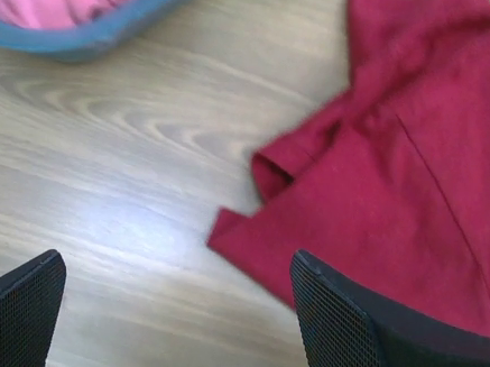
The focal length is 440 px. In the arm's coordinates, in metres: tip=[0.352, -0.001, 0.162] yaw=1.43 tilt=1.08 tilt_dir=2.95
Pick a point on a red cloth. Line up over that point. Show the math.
Red cloth: at (413, 184)
Spot straight below the gripper: (167, 278)
Error right in the image ≈ 0.157 m
Error up in the image ≈ 0.057 m
Image right, in the arm's axes = (cos(yaw), sin(yaw)) = (cos(1.43), sin(1.43)) = (0.140, 0.990)
Image up, in the arm's axes = (-sin(yaw), cos(yaw)) = (-0.990, 0.140)
Move = error right · image right + error up · image up = 0.157 · (0.140, 0.990) + 0.057 · (-0.990, 0.140) = (-0.034, 0.163) m
Goal = tip + move = (0.352, -0.001) + (-0.034, 0.163) = (0.318, 0.162) m
Distance to move = √((-0.034)² + 0.163²) = 0.167 m
Lined up before moving (within 0.02 m)? 0.167 ≥ 0.02, so no
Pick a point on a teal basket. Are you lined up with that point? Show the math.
Teal basket: at (90, 40)
Spot straight below the gripper: (167, 278)
Error right in the image ≈ -0.043 m
Error up in the image ≈ 0.122 m
Image right, in the arm's axes = (cos(yaw), sin(yaw)) = (cos(1.43), sin(1.43)) = (0.140, 0.990)
Image up, in the arm's axes = (-sin(yaw), cos(yaw)) = (-0.990, 0.140)
Move = error right · image right + error up · image up = -0.043 · (0.140, 0.990) + 0.122 · (-0.990, 0.140) = (-0.127, -0.025) m
Goal = tip + move = (0.352, -0.001) + (-0.127, -0.025) = (0.225, -0.026) m
Distance to move = √((-0.127)² + (-0.025)²) = 0.129 m
Lined up (within 0.02 m)? 0.129 ≥ 0.02, so no
